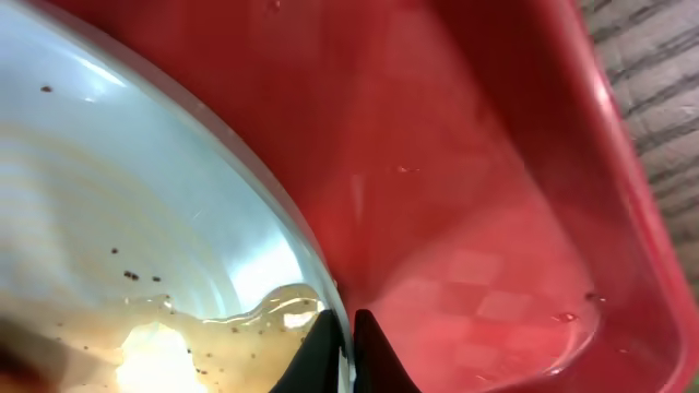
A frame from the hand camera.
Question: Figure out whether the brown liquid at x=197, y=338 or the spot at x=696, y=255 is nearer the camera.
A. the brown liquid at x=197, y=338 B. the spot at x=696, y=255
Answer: B

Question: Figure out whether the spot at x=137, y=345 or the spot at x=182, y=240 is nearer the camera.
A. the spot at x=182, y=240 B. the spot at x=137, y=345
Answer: A

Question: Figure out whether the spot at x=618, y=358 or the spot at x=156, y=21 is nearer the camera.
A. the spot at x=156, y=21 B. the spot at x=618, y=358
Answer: A

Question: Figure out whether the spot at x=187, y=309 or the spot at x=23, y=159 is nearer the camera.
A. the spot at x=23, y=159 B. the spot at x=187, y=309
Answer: A

